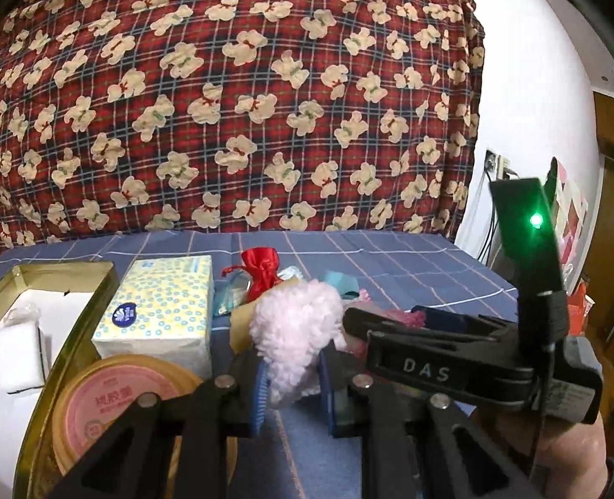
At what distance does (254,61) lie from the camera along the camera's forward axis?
0.35 metres

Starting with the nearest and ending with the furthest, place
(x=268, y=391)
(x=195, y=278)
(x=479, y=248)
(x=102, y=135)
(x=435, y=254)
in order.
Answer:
(x=268, y=391) → (x=195, y=278) → (x=102, y=135) → (x=435, y=254) → (x=479, y=248)

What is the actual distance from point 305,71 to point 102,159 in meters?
0.40

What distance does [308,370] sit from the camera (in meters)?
0.09

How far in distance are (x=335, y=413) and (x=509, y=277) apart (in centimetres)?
109.0

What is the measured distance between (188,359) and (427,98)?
0.67 m

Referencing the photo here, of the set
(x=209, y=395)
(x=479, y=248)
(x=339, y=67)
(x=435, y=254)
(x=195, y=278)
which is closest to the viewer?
(x=209, y=395)

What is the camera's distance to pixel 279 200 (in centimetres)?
50.0

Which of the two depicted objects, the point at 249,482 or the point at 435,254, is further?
the point at 435,254

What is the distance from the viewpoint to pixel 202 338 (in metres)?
0.15

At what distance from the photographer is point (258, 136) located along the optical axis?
0.42m

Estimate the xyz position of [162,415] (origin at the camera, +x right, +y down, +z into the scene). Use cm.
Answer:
(-4.5, 5.1, 5.8)

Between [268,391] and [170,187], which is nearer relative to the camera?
[268,391]

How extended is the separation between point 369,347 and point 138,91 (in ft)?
1.57

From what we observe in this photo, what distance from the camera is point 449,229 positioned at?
63.5 cm

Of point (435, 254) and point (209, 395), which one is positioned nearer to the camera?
point (209, 395)

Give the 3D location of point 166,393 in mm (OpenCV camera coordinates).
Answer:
(-75, 76, 105)

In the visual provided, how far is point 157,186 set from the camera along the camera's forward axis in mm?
392

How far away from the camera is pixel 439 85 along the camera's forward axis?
1.596 ft

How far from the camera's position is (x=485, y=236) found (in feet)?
2.42

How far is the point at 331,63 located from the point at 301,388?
1.717 ft

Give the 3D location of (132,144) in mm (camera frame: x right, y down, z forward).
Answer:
(-296, -189, 338)

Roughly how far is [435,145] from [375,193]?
21.9 cm
